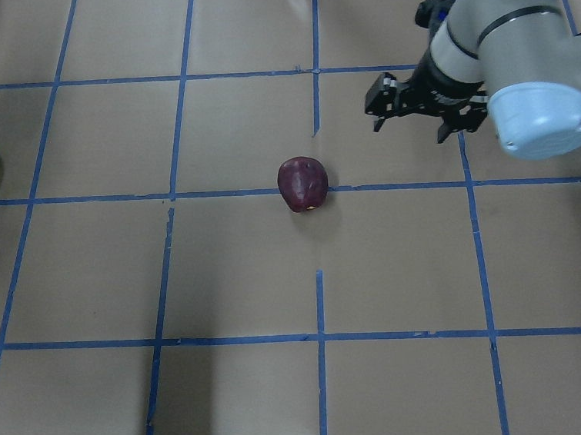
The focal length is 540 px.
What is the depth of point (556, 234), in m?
0.83
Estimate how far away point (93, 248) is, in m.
0.86
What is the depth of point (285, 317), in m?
0.80
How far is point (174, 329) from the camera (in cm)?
80.4
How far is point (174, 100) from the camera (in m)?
0.98
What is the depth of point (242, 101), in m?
0.97
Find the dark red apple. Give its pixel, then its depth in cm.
(302, 181), 81.6 cm
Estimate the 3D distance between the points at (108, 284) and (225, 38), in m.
0.51
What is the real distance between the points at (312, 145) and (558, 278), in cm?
43.6
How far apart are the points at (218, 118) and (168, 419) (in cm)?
49.4
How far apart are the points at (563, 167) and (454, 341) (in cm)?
34.4
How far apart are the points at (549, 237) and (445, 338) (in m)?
0.23
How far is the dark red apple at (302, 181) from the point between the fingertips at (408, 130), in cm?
17.8
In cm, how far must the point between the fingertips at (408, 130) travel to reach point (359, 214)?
17.9
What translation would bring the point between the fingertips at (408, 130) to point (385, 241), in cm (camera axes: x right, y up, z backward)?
-1.7, -16.2, -9.5
